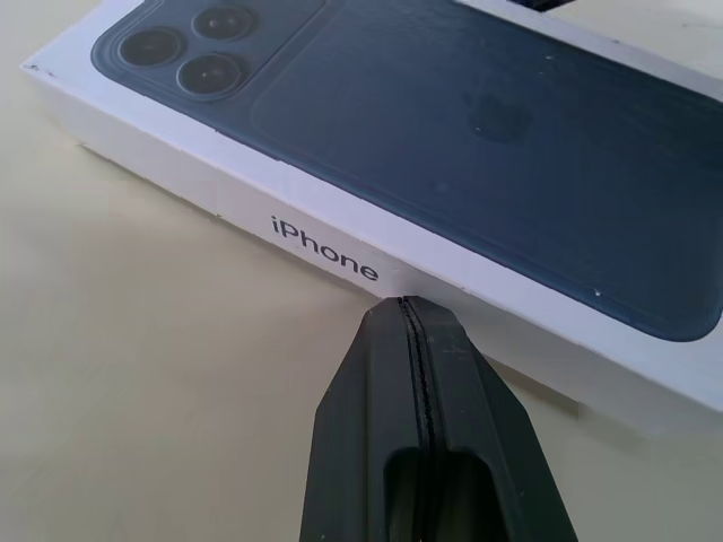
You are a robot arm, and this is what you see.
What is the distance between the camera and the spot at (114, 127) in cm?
9.9cm
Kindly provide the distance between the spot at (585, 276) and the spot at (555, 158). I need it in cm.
3.0cm
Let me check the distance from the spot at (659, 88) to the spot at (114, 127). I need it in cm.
13.1cm
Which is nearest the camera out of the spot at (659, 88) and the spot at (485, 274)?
the spot at (485, 274)
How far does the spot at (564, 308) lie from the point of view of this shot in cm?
8.2cm
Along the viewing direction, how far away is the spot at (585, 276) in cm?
8.6cm
